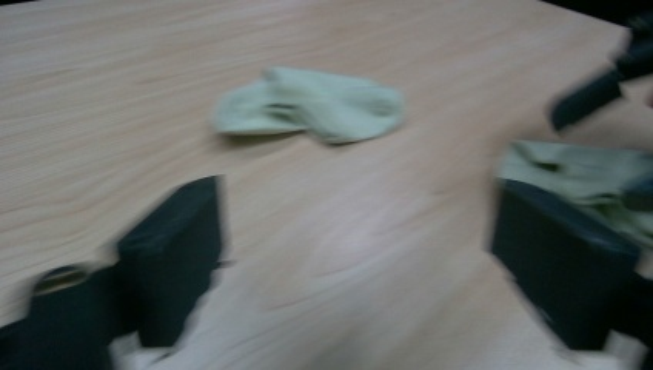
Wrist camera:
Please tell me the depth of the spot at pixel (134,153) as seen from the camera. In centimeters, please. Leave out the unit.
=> 21.6
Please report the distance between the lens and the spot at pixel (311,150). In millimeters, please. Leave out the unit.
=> 225
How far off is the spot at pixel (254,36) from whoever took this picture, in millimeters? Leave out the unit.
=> 351
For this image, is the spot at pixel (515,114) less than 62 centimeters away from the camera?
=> yes
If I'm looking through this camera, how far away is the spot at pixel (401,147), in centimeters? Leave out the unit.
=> 23.1
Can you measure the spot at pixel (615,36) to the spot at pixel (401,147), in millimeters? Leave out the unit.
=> 375
